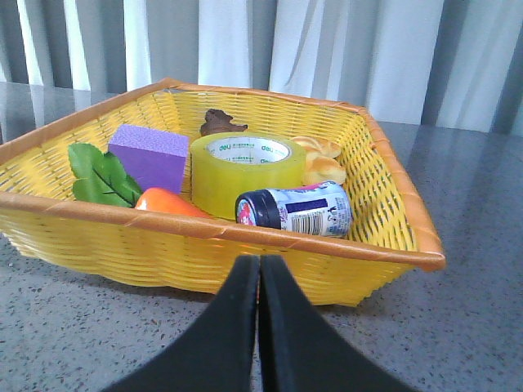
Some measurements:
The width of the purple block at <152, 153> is 0.055 m.
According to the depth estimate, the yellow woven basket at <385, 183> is 0.329 m from the camera.
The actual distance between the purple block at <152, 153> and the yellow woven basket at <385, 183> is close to 0.189 m.
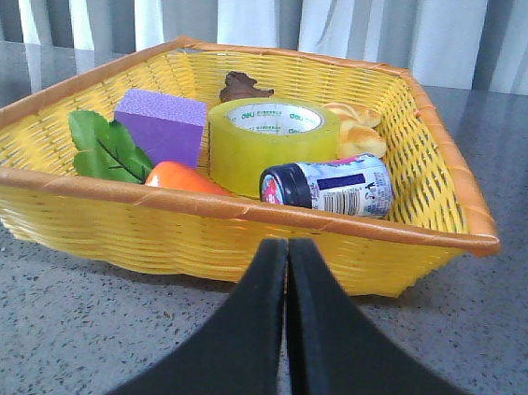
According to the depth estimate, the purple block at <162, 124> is 0.319 m from the camera.
